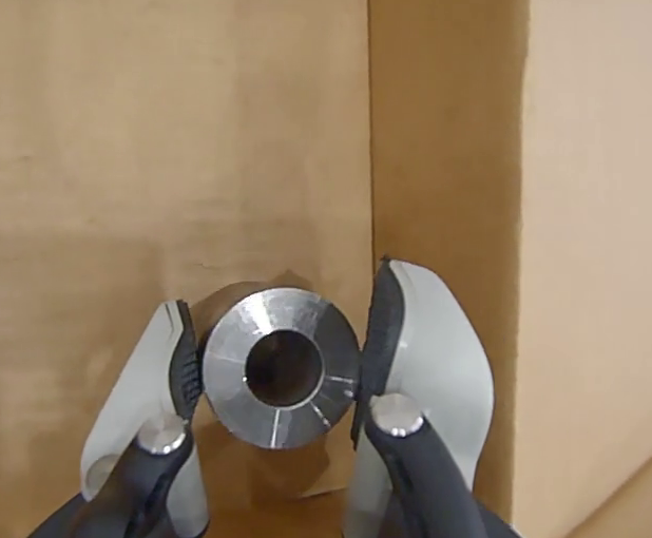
Input: How far is the steel sleeve @ x=233, y=358 from me, looking through this camera? Report lengths in millimeters. Tell me briefly.
Output: Relative to the camera, the steel sleeve @ x=233, y=358 sits at a depth of 109 mm.
Input: How far is the surface at x=326, y=235 from me, looking through this camera? Report lengths in millimeters. Tell me briefly.
Output: Relative to the camera, the surface at x=326, y=235 sits at a depth of 171 mm.
Input: How far is the surface at x=544, y=154 from me, looking through this camera? Report lengths in millimeters. Tell me briefly.
Output: Relative to the camera, the surface at x=544, y=154 sits at a depth of 121 mm.
